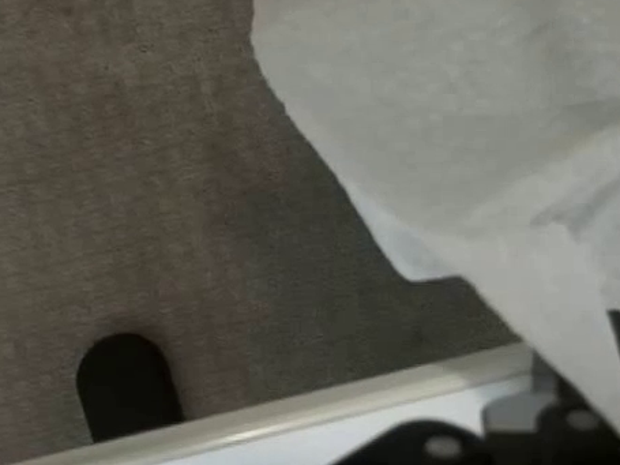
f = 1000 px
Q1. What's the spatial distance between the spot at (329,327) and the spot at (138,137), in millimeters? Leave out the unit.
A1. 246

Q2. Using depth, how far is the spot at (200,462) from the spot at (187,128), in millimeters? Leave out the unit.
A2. 768

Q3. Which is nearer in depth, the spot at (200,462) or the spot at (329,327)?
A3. spot at (200,462)

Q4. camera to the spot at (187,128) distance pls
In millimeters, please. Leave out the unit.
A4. 925

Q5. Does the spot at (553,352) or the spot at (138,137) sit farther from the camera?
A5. spot at (138,137)

